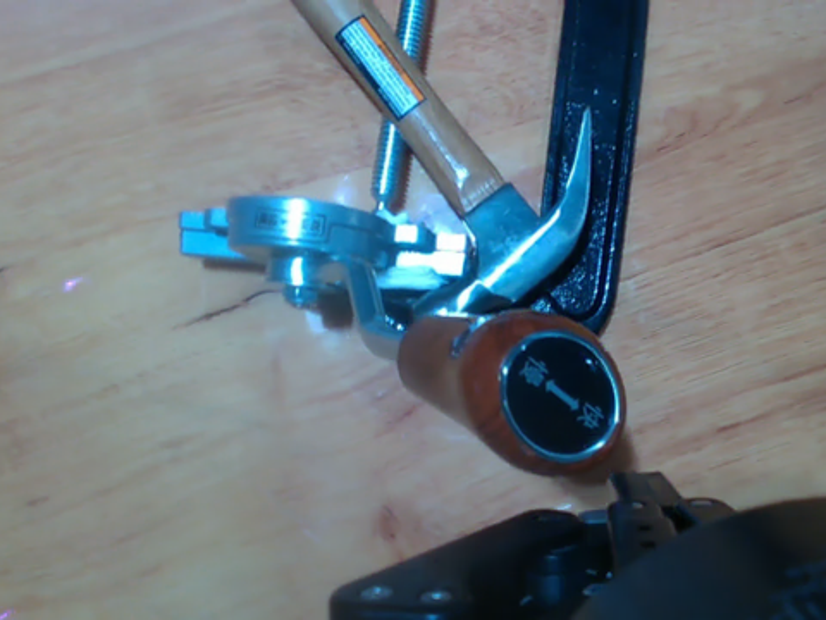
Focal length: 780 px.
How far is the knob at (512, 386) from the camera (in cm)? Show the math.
Real span ≈ 3.8 cm
Edges: (477, 435), (564, 317)
Span in pixels = √((564 - 477)² + (435 - 317)²) = 147 px
Distance = focal length × real span / span in pixels = 780 × 3.8 / 147 = 20.2 cm
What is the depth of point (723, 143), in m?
0.429
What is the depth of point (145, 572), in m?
0.418
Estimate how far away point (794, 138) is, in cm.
42.8
